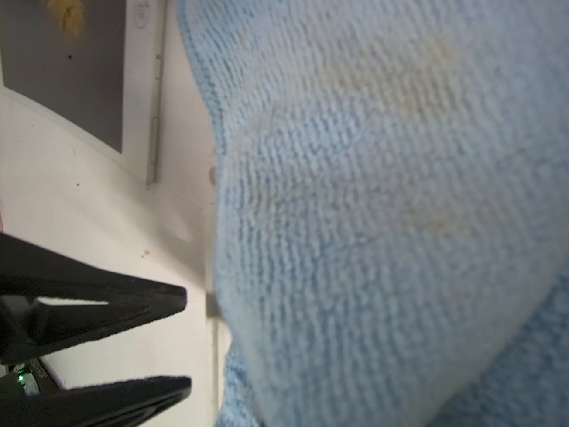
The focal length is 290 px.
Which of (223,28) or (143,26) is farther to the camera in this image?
(143,26)

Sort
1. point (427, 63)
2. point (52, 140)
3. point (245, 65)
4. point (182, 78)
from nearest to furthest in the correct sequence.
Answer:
point (427, 63) < point (245, 65) < point (182, 78) < point (52, 140)

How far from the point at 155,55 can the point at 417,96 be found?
129 millimetres

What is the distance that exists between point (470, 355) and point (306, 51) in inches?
3.25

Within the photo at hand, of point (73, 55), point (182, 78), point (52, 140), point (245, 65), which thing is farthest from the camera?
point (52, 140)

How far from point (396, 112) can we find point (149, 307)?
0.115 metres

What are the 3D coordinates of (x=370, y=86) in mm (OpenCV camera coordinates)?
(20, -27, 65)

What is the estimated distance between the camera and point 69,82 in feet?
0.669

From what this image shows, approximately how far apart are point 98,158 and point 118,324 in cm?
11.2

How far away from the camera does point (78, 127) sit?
20.7 cm

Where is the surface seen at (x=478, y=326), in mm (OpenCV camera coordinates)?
(48, 26, 70)

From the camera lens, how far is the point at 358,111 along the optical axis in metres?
0.065

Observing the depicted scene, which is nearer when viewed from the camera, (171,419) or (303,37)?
(303,37)

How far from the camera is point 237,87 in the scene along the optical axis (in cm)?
9.5

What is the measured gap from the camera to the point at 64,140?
225 millimetres

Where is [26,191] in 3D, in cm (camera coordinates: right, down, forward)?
(-24.8, -2.0, 30.0)

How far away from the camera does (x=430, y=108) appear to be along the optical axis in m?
0.061

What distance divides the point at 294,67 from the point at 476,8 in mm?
41

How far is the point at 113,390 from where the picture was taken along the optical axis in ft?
0.322

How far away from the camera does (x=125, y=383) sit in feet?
0.334

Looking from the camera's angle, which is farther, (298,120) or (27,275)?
(27,275)

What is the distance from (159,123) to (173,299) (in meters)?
0.080

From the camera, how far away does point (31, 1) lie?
0.725 feet
